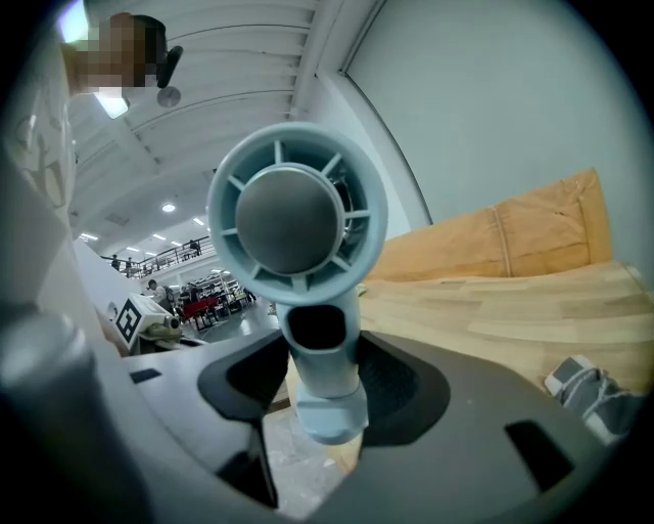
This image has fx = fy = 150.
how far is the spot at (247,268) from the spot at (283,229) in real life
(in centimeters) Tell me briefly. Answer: Around 2.6 centimeters.
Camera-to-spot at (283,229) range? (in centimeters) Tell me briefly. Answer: 5.7 centimeters, roughly.
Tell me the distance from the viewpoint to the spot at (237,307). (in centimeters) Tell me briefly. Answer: It's about 467.0 centimeters away.
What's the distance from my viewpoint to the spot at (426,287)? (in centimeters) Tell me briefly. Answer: Approximately 65.2 centimeters.
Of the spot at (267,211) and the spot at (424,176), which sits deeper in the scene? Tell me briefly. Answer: The spot at (424,176) is further away.
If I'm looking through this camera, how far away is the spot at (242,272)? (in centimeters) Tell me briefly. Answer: The camera is 6.4 centimeters from the spot at (242,272).
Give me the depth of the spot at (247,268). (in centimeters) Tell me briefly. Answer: It's roughly 6.5 centimeters from the lens.
